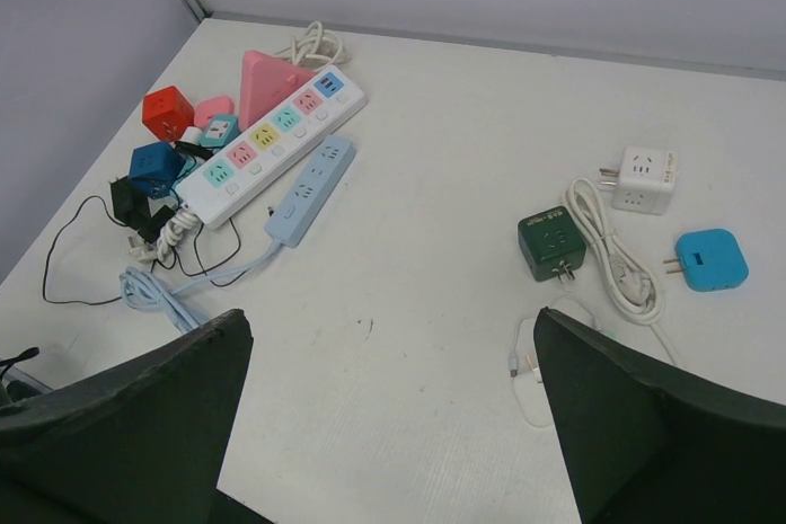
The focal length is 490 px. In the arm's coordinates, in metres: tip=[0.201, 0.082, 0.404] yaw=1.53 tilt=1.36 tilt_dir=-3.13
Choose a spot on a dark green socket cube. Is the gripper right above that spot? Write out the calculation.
Dark green socket cube: pixel (552, 242)
Going straight down, the gripper lands at: (490, 447)
Offset right in the picture ≈ 0.084 m
Offset up in the picture ≈ 0.196 m
Picture right, in the arm's axes = (cos(yaw), sin(yaw)) = (cos(1.53), sin(1.53)) = (0.041, 0.999)
Picture up, in the arm's axes = (-sin(yaw), cos(yaw)) = (-0.999, 0.041)
Move = offset right * picture right + offset up * picture up = 0.084 * (0.041, 0.999) + 0.196 * (-0.999, 0.041) = (-0.192, 0.092) m
New position = tip + move = (0.201, 0.082) + (-0.192, 0.092) = (0.009, 0.174) m
Length of the move = sqrt((-0.192)^2 + 0.092^2) = 0.213 m
Lined up (within 0.02 m)? 0.213 >= 0.02, so no
